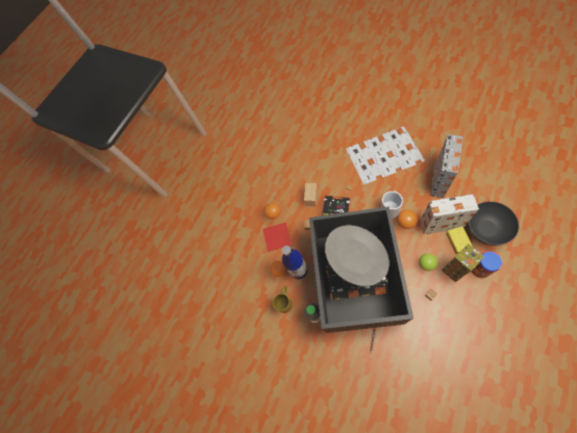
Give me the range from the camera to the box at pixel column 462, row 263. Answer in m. I'd say 1.17 meters.
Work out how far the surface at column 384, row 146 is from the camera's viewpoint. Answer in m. 1.62 meters.
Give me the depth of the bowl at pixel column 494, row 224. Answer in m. Around 1.40 meters.
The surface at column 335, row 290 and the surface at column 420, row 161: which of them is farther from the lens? The surface at column 420, row 161 lies farther out.
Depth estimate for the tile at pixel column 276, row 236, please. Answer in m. The depth is 1.53 meters.
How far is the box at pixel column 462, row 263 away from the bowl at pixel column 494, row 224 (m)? Approximately 0.36 meters.
